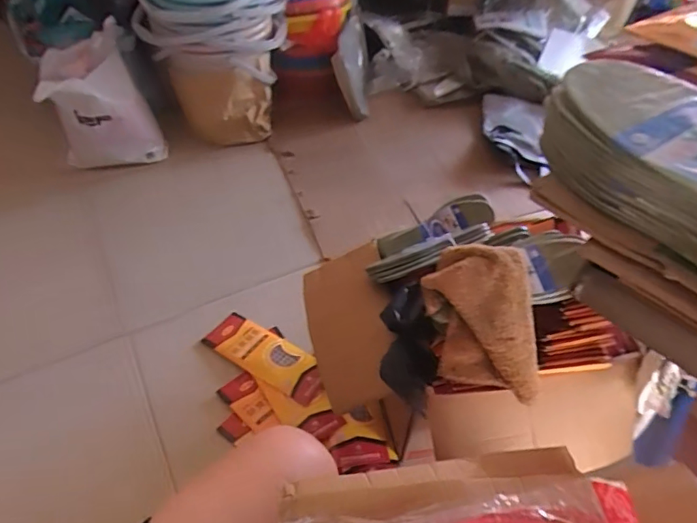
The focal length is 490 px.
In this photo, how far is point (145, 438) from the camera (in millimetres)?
994

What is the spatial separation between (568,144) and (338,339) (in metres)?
0.60

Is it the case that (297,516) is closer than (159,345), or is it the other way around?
(297,516)

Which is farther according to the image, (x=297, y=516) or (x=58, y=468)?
(x=58, y=468)

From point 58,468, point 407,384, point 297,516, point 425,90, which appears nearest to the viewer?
point 297,516

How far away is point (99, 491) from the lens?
38.92 inches

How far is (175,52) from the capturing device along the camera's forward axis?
4.282 ft

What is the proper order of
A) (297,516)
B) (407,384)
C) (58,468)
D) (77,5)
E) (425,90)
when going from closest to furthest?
(297,516), (407,384), (58,468), (77,5), (425,90)

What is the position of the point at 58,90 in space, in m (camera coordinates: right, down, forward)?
(-0.695, -0.411, 1.192)

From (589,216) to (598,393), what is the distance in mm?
617

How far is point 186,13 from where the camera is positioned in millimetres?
1183

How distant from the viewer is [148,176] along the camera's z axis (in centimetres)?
148.0

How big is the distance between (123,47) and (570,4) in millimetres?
1696

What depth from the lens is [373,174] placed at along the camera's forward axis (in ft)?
5.26

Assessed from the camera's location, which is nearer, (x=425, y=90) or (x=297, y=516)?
(x=297, y=516)

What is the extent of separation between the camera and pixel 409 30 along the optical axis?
6.339 feet

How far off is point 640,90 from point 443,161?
51.76 inches

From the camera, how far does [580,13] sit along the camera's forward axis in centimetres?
202.4

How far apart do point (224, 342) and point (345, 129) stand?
36.31 inches

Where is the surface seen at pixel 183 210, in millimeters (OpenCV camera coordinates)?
(-518, -161, 1557)

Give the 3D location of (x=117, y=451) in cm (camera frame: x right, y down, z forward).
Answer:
(-47.4, 39.1, 101.9)

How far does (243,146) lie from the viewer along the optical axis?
158.6 centimetres

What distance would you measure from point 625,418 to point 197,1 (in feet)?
4.04
